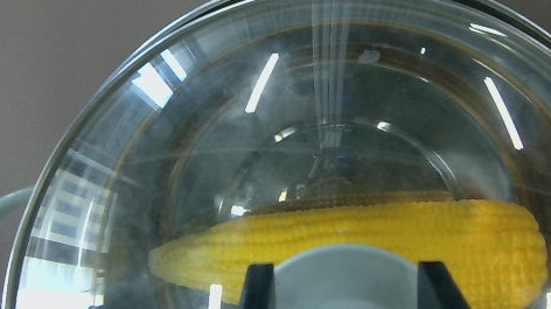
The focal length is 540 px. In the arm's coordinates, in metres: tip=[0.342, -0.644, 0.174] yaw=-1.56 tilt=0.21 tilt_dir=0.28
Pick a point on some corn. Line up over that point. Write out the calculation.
Corn: pixel (490, 245)
Going straight down, the gripper lands at: (346, 293)
Gap right in the picture: about 0.063 m
Gap up in the picture: about 0.000 m
Picture right, in the arm's axes = (cos(yaw), sin(yaw)) = (cos(-1.56), sin(-1.56)) = (0.011, -1.000)
Picture up, in the arm's axes = (-sin(yaw), cos(yaw)) = (1.000, 0.011)
Move = gap right * picture right + gap up * picture up = 0.063 * (0.011, -1.000) + 0.000 * (1.000, 0.011) = (0.001, -0.063) m
Goal = tip + move = (0.342, -0.644) + (0.001, -0.063) = (0.343, -0.707) m
Length of the move = sqrt(0.001^2 + (-0.063)^2) = 0.063 m
Lined up to begin with (within 0.02 m)? 0.063 >= 0.02, so no
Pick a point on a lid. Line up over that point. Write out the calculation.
Lid: pixel (342, 100)
Going straight down, the gripper lands at: (346, 293)
Gap right in the picture: about 0.002 m
Gap up in the picture: about 0.068 m
Picture right, in the arm's axes = (cos(yaw), sin(yaw)) = (cos(-1.56), sin(-1.56)) = (0.011, -1.000)
Picture up, in the arm's axes = (-sin(yaw), cos(yaw)) = (1.000, 0.011)
Move = gap right * picture right + gap up * picture up = 0.002 * (0.011, -1.000) + 0.068 * (1.000, 0.011) = (0.068, -0.001) m
Goal = tip + move = (0.342, -0.644) + (0.068, -0.001) = (0.410, -0.645) m
Length of the move = sqrt(0.068^2 + (-0.001)^2) = 0.068 m
Lined up to begin with (within 0.02 m)? 0.068 >= 0.02, so no
